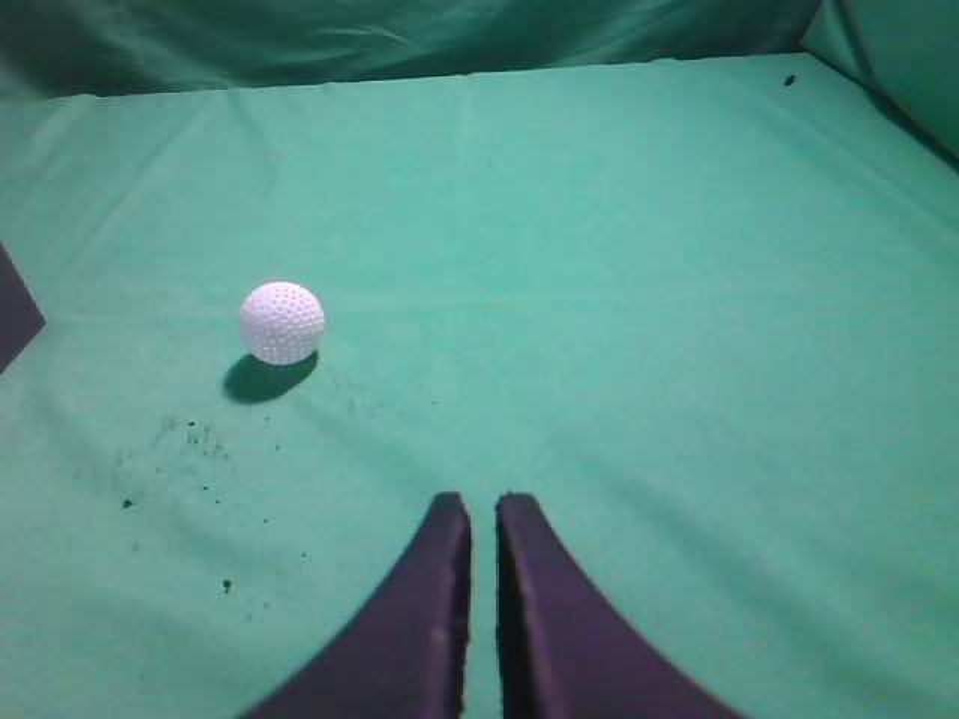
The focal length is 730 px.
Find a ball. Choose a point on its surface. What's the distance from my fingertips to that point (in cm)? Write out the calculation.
Where the fingertips would meet: at (475, 486), depth: about 12.1 cm
Ball: at (280, 315), depth: about 34.5 cm
Forward = object depth - fingertip depth = 34.5 - 12.1 = 22.4 cm
Right of the fingertips: about -9.3 cm
Down from the fingertips: about -3.3 cm
Total distance = sqrt(forward^2 + right^2 + down^2) = sqrt(22.4^2 + (-9.3)^2 + (-3.3)^2) = 24.5 cm
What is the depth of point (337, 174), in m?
0.55
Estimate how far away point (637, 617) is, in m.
0.25
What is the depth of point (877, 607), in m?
0.24
